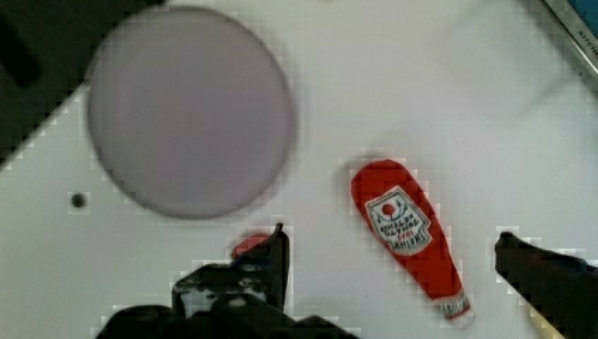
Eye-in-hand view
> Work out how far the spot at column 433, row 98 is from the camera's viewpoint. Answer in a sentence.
The depth at the spot at column 433, row 98 is 48.6 centimetres.
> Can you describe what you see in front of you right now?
I'm looking at a white surface with a round grey plate-like object and a red bottle with a white label and a white cap lying on its side. Dark gripper parts reach in from the bottom and right edges, with a small red object partly hidden behind one of them. There is also a dark area in the upper left corner and part of a blue and silvery object in the upper right corner.
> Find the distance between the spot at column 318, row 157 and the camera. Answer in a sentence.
From where the picture was taken, the spot at column 318, row 157 is about 47.4 centimetres away.
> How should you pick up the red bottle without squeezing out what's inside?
Grip its body gently, across its width.
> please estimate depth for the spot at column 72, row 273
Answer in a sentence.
The spot at column 72, row 273 has a depth from the camera of 45.8 centimetres.
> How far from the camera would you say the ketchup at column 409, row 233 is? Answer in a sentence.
The camera's distance to the ketchup at column 409, row 233 comes out to 47.7 centimetres.
